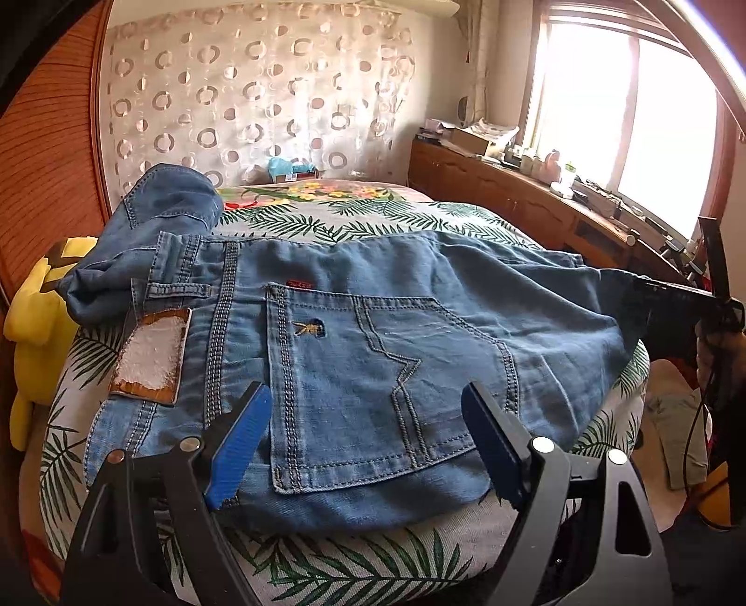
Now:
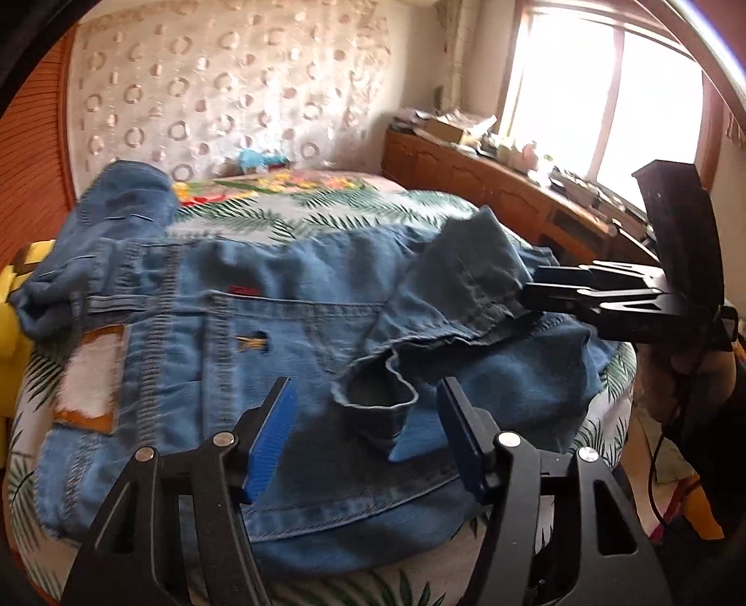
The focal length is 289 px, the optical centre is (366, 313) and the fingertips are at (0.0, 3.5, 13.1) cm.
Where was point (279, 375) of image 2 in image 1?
[332, 355]
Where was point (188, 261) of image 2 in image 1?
[245, 256]
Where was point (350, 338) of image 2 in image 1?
[394, 325]
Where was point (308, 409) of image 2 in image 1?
[360, 383]
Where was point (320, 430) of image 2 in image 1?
[371, 400]
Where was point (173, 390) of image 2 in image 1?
[237, 365]
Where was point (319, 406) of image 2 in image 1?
[369, 380]
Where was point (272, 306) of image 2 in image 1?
[325, 298]
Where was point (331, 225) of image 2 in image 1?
[368, 231]
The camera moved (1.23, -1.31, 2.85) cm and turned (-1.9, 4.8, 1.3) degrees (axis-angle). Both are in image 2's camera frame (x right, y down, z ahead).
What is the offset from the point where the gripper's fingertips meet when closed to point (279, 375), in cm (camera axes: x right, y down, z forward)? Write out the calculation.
In image 1: (332, 355)
Lens distortion: too large to triangulate
Depth by eye ~ 15.0 cm
Right of the camera ~ -4.7 cm
Down from the camera ~ 3.3 cm
Offset = (right, down, depth) - fingertips = (-4.7, 3.3, 15.0) - (0.0, 3.5, 13.1) = (-4.7, -0.2, 1.9) cm
Between the fingers? no
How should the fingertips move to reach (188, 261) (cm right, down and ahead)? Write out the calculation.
In image 1: (245, 256)
Lens distortion: too large to triangulate
Depth by eye ~ 17.5 cm
Right of the camera ~ -12.7 cm
Down from the camera ~ -3.8 cm
Offset = (right, down, depth) - fingertips = (-12.7, -3.8, 17.5) - (0.0, 3.5, 13.1) = (-12.7, -7.3, 4.4) cm
Between the fingers? no
